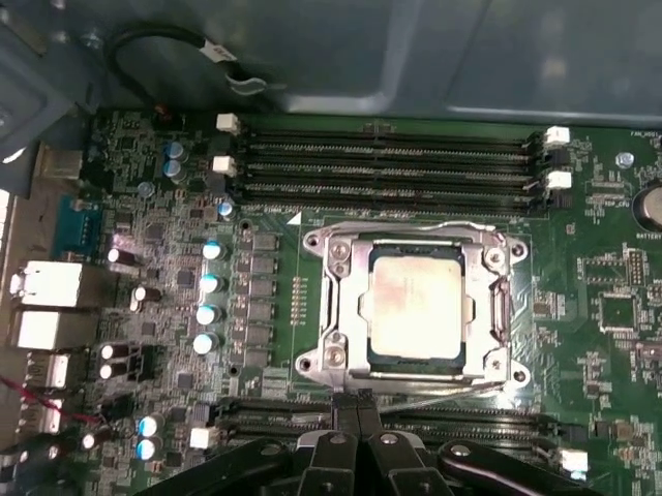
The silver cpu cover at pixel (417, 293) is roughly 8 cm across.
